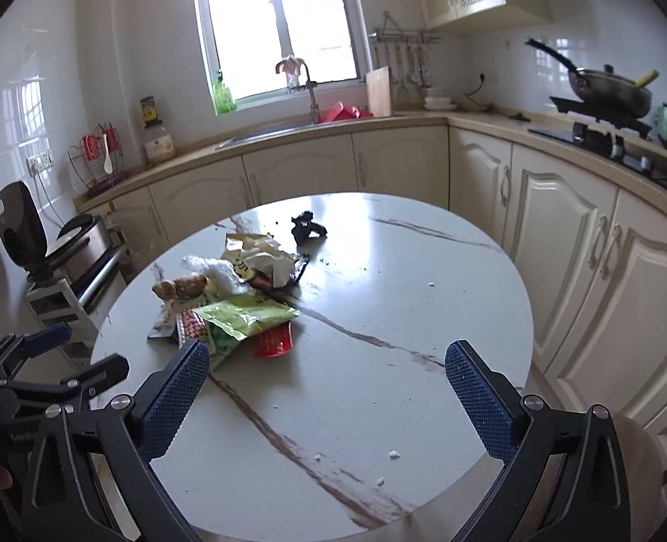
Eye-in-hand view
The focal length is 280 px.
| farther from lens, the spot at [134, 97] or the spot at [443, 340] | spot at [134, 97] |
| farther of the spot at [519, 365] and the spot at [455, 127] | spot at [455, 127] |
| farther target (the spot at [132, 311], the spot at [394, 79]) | spot at [394, 79] |
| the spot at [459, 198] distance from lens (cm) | 110 |
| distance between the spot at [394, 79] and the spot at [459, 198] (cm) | 85 |
